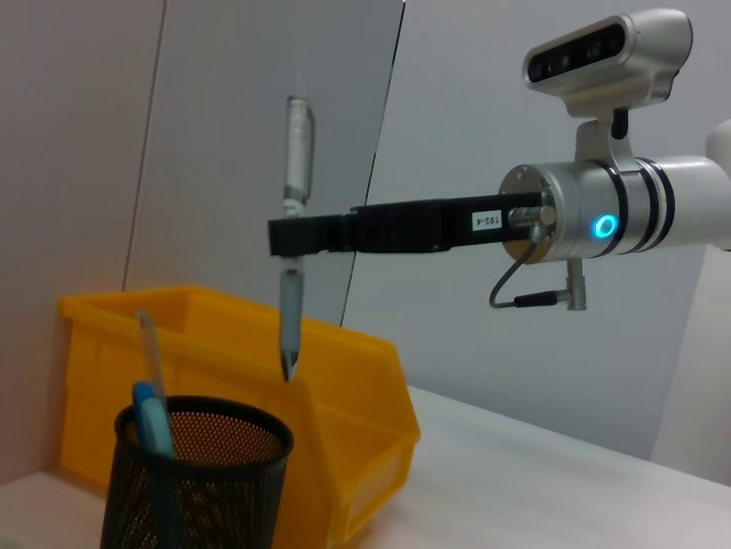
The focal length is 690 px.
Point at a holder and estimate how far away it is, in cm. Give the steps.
Location: (198, 486)
Opposite edges: (111, 467), (283, 488)
Size in the image = √((283 − 111)² + (488 − 467)²) = 173 px
Real size ≈ 7.7 cm
Distance = focal length × real size / size in the image = 690 × 7.7 / 173 = 30.7 cm
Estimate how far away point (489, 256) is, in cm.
84.3
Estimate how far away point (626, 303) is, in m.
0.819
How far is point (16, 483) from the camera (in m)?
0.450
